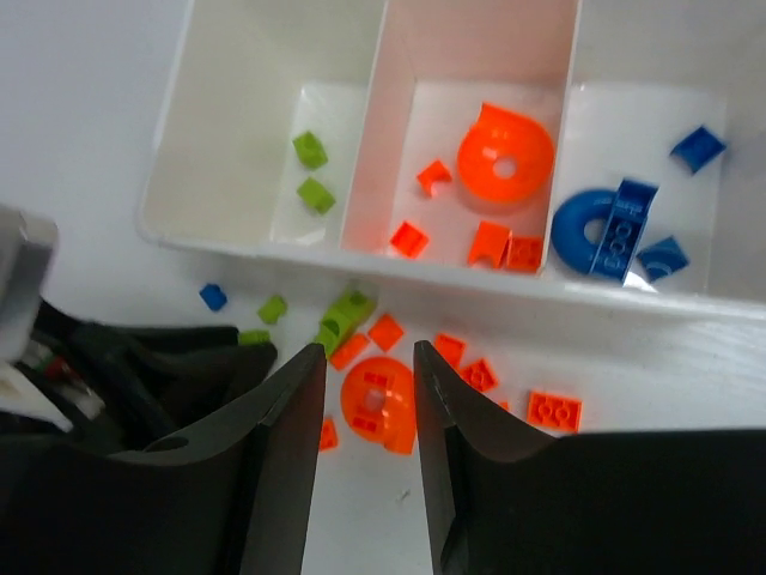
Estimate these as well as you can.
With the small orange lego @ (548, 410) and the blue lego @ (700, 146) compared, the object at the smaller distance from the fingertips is the small orange lego.
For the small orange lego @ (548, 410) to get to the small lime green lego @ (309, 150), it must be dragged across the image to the left.
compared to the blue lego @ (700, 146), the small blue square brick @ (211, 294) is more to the left in this shot.
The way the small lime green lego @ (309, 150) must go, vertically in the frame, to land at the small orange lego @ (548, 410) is down.
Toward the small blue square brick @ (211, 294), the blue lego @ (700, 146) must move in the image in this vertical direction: down.
